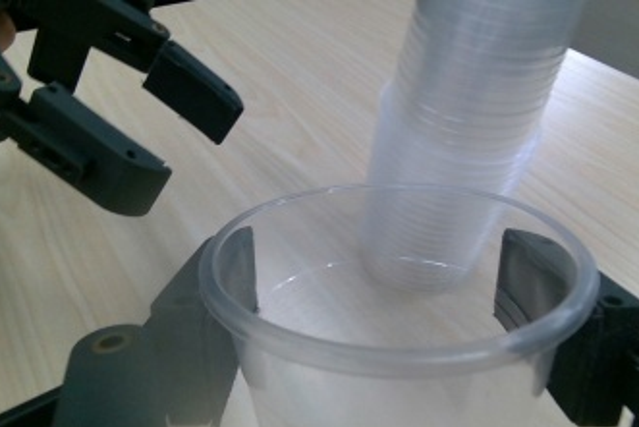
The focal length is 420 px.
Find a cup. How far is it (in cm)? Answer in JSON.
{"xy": [394, 379], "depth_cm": 6.1}
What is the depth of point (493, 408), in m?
0.067
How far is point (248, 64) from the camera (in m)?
0.377
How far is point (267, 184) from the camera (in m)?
0.275
